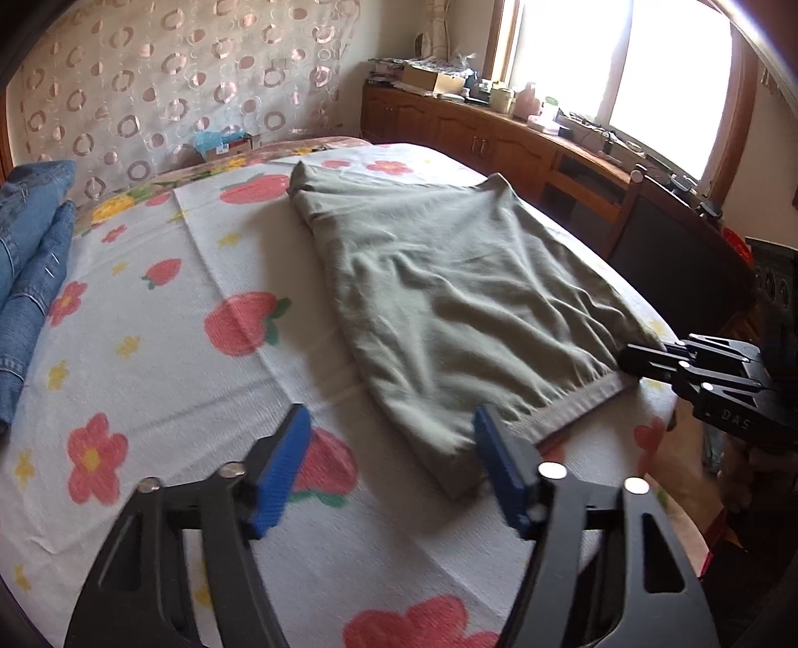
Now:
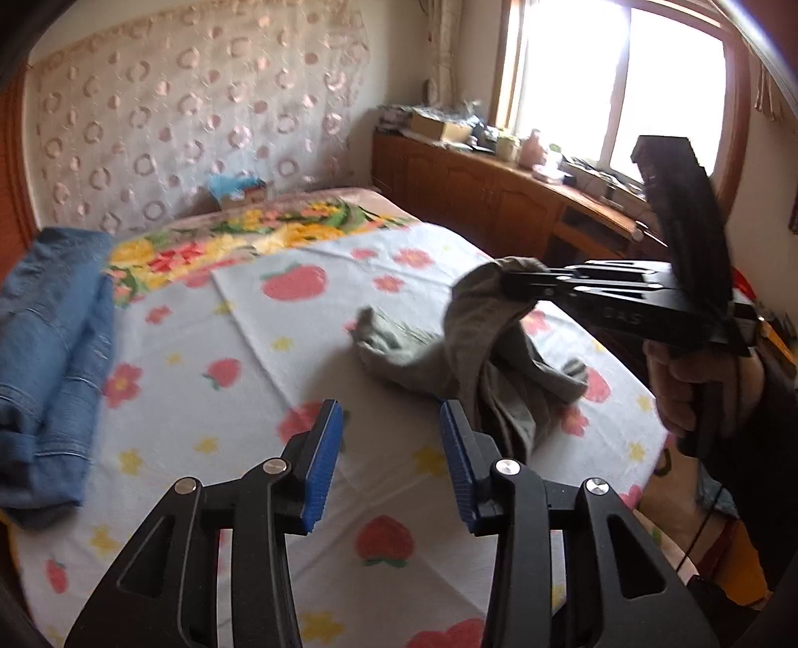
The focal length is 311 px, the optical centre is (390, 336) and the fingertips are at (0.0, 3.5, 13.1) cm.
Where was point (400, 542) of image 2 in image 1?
[339, 469]
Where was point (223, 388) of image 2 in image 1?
[158, 287]
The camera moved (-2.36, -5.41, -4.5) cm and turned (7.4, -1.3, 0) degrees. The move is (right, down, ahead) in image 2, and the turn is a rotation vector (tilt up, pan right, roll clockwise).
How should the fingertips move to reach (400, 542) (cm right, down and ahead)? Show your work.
Same point in image 1: (339, 469)
Lens distortion: too large to triangulate
Depth: about 15.5 cm
Right of the camera: about 0.6 cm
Down from the camera: about 12.2 cm
From the fingertips = (right, down, depth) - fingertips = (0.6, 12.2, 15.5) - (0.0, 3.5, 13.1) = (0.6, 8.7, 2.4) cm
Would closing now pinch that exact spot? no
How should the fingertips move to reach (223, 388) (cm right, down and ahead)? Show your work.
Same point in image 1: (158, 287)
Lens distortion: too large to triangulate
Depth: about 22.2 cm
Right of the camera: about -13.5 cm
Down from the camera: about 4.2 cm
From the fingertips = (right, down, depth) - fingertips = (-13.5, 4.2, 22.2) - (0.0, 3.5, 13.1) = (-13.5, 0.7, 9.1) cm
Would closing now pinch that exact spot? no
